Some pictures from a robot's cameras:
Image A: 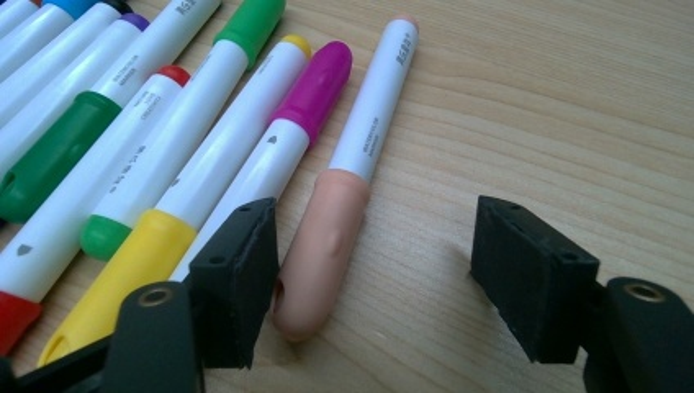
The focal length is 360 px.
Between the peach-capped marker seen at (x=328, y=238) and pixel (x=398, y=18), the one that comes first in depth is the peach-capped marker seen at (x=328, y=238).
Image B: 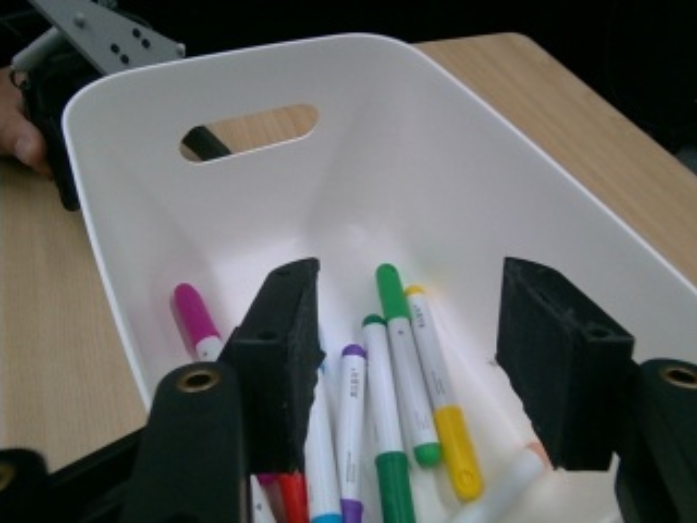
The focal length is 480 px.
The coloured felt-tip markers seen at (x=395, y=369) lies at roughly 28.1 cm from the camera.
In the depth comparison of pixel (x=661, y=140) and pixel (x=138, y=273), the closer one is pixel (x=138, y=273).
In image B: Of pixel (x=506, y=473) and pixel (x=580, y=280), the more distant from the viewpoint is pixel (x=506, y=473).
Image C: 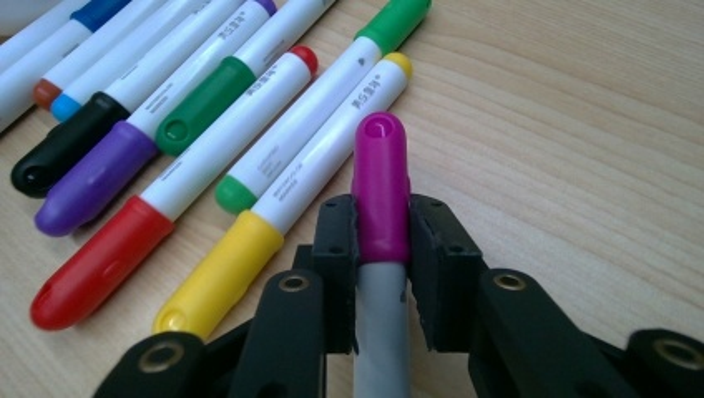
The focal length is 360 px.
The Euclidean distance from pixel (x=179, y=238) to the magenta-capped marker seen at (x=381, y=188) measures 8.3 cm.
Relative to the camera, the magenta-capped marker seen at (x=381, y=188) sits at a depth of 9.5 cm.
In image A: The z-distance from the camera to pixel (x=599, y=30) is 16.9 cm.
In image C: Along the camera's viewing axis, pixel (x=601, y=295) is 11.7 cm out.
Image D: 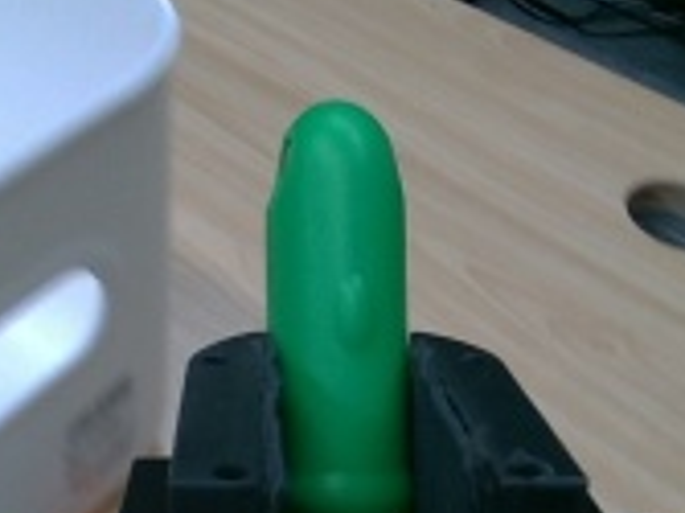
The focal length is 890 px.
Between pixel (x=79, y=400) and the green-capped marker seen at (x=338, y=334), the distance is 13.0 cm.
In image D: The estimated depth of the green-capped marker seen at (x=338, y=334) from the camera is 9.8 cm.
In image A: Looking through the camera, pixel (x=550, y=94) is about 14.7 cm away.
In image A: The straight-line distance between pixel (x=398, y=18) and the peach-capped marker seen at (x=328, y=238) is 10.6 cm.
